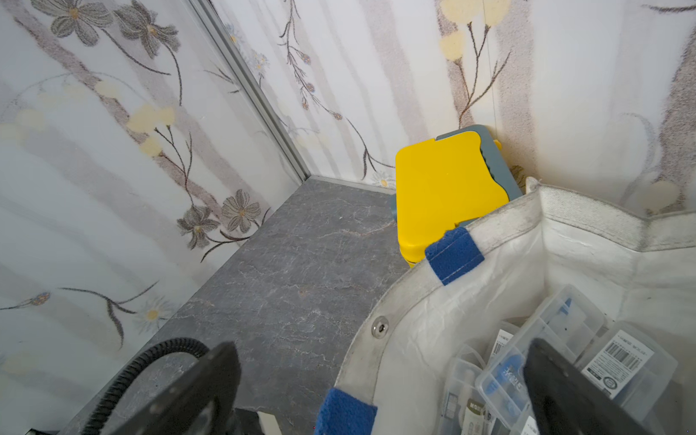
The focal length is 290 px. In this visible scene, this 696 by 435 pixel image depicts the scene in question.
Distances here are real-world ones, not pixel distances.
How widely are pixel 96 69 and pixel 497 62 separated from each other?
72.2 centimetres

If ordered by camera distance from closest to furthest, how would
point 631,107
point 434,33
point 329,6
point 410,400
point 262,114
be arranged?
point 410,400, point 631,107, point 434,33, point 329,6, point 262,114

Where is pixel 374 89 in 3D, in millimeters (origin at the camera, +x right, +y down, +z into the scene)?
(54, -231, 540)

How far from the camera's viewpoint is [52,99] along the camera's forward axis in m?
0.558

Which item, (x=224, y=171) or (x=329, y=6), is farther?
(x=224, y=171)

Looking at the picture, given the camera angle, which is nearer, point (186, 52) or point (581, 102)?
point (581, 102)

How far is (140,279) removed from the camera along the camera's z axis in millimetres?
718

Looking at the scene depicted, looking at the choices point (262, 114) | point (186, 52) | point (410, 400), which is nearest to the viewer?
point (410, 400)

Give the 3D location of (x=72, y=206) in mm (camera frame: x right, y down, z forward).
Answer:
(-528, -22, 613)

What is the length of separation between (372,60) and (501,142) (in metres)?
0.263

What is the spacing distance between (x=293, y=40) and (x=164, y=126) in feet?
1.122

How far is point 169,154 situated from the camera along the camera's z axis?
69.4 cm

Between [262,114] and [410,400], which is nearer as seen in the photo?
[410,400]

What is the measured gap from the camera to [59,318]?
0.644 meters

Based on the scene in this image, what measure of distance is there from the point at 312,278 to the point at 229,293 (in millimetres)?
212

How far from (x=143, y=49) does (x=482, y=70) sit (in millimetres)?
669

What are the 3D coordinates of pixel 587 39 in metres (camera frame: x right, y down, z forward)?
(0.280, -0.193, 0.297)

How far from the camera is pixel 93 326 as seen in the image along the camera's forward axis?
68.4 centimetres

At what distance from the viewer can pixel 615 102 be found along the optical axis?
1.046ft

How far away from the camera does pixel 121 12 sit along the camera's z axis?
585mm

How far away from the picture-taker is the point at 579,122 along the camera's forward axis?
359 millimetres

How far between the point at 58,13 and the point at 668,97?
930 mm

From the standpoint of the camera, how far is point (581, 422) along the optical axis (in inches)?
2.67
